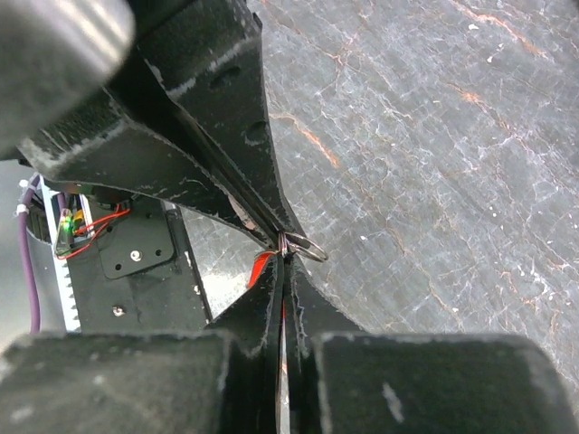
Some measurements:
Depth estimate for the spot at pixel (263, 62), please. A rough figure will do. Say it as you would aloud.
Eighteen inches.
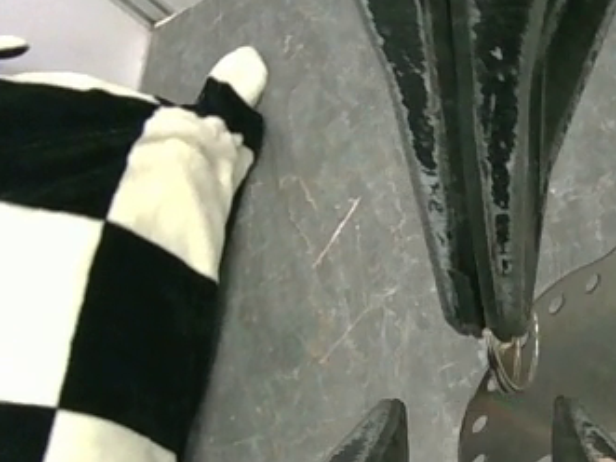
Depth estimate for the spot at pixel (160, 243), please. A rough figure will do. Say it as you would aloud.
Twenty-seven inches.
